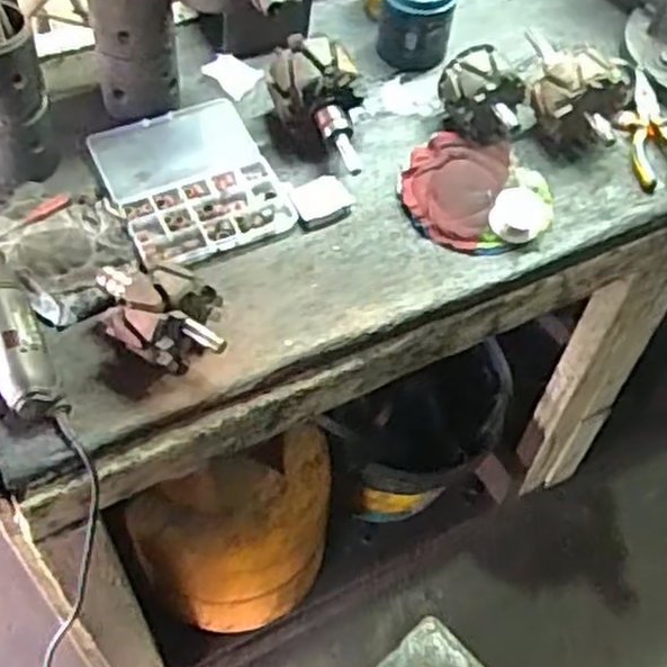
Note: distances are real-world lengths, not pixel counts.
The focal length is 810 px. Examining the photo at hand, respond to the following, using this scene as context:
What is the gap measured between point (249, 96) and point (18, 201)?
1.015ft

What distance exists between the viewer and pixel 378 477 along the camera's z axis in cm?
128.4

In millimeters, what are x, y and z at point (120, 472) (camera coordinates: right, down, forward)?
(-196, 129, 754)

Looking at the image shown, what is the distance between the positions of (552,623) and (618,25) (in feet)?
3.57

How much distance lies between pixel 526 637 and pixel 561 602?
109 millimetres

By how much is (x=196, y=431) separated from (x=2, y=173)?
1.211ft

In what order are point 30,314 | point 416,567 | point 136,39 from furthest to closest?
point 416,567 → point 136,39 → point 30,314

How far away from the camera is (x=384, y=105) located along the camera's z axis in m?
1.04

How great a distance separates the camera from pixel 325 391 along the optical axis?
2.767 feet

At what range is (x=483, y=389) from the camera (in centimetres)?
130.1

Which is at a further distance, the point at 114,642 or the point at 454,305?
the point at 114,642

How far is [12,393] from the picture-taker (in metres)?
0.71

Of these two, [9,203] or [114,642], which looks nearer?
[9,203]

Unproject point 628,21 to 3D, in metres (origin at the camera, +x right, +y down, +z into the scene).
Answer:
(0.424, -0.448, 1.165)

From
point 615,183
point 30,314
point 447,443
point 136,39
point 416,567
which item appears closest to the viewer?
point 30,314

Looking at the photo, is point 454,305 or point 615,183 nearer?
point 454,305

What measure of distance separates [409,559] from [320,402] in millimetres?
810

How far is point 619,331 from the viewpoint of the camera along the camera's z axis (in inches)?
45.87

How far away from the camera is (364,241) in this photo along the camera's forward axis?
35.74 inches

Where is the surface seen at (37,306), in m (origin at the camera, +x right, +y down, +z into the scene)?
(-0.295, -0.027, 0.813)

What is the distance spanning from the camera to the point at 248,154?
933 millimetres

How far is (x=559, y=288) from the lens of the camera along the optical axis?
0.95 m

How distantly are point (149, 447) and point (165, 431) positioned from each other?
2.1cm
